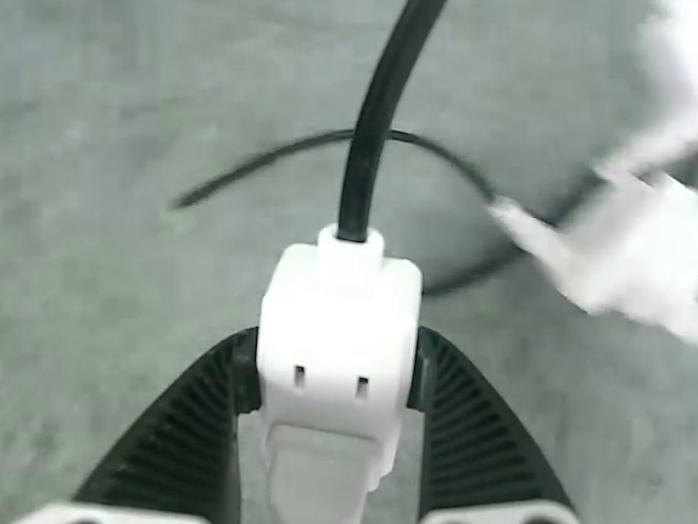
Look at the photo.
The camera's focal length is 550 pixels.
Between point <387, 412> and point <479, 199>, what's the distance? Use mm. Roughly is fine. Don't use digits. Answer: one hundred thirty-three millimetres
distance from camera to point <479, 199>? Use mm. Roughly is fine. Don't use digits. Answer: two hundred twenty-nine millimetres
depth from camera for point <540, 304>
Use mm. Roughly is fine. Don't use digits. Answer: two hundred forty-eight millimetres
